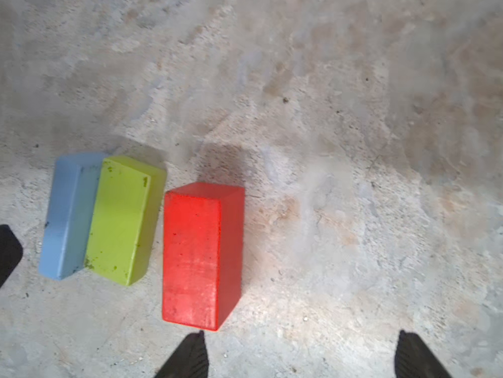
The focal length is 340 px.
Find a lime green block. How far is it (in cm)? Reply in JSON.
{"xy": [131, 181], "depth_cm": 17.7}
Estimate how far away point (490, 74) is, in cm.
15.0
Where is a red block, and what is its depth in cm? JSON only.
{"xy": [202, 206], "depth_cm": 15.4}
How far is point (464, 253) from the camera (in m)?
0.159
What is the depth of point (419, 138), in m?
0.159
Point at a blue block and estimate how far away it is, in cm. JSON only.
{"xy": [78, 168], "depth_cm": 16.8}
